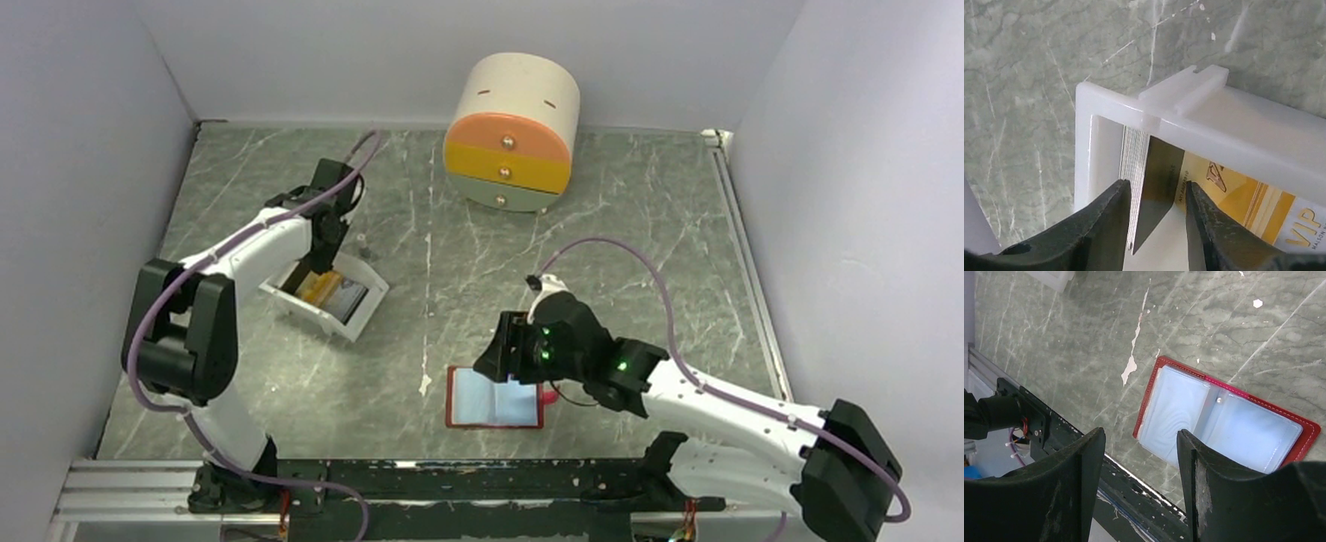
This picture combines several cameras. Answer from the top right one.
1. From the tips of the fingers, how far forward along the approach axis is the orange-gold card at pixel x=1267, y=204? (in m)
Roughly 0.010 m.
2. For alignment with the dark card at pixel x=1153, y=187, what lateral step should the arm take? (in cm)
Should be 1.1 cm left.
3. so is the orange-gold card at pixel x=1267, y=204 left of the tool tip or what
no
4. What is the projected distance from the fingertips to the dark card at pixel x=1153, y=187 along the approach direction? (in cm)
1.8 cm ahead.
